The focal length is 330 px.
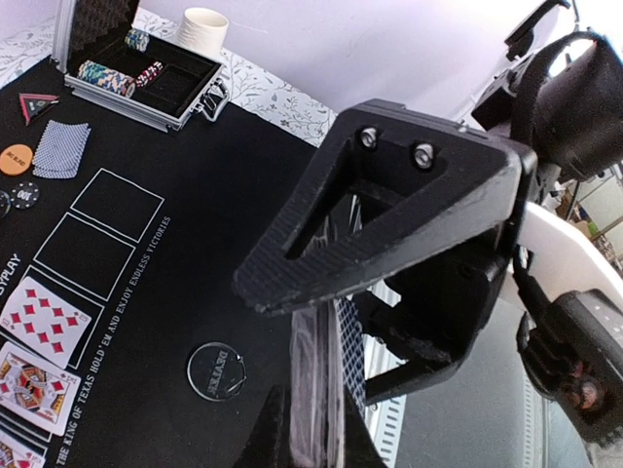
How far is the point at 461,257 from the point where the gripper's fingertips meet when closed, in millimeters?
74

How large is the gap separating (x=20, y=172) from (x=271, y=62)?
59.2 cm

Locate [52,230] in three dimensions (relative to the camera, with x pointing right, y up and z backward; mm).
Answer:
(-280, -1, -288)

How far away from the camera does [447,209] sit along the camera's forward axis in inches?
3.10

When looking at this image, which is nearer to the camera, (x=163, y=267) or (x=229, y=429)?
(x=229, y=429)

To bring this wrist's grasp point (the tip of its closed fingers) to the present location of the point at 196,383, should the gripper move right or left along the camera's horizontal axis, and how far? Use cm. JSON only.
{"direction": "left", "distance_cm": 11.0}

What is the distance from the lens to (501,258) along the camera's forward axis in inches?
4.42

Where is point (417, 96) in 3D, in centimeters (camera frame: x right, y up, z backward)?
(24.6, 30.3, -68.5)

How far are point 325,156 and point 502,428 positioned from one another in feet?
1.970

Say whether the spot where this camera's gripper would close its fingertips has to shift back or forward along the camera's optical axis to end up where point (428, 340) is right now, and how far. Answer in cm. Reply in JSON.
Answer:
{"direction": "forward", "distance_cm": 4.7}

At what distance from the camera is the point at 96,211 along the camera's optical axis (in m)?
0.328

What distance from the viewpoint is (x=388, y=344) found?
0.494ft

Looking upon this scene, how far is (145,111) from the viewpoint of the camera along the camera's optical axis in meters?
0.406

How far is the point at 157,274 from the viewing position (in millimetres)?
330

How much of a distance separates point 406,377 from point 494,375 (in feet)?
1.682

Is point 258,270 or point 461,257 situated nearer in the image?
point 258,270

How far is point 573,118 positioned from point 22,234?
460mm

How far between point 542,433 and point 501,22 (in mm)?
853

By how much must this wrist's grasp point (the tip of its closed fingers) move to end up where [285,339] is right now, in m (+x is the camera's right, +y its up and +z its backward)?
(-0.027, -0.073, -0.270)

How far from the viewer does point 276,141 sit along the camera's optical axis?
542 mm

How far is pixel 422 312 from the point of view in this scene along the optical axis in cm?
15.0

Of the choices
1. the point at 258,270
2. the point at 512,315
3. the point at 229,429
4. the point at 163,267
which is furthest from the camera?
the point at 512,315

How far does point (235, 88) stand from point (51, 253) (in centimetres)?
43.6

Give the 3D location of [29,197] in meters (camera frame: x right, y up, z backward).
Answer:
(-0.320, 0.037, -0.286)

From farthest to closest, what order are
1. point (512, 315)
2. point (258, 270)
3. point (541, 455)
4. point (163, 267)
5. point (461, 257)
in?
point (512, 315), point (541, 455), point (163, 267), point (461, 257), point (258, 270)

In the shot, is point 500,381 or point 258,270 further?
point 500,381

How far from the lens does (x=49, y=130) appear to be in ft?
1.096
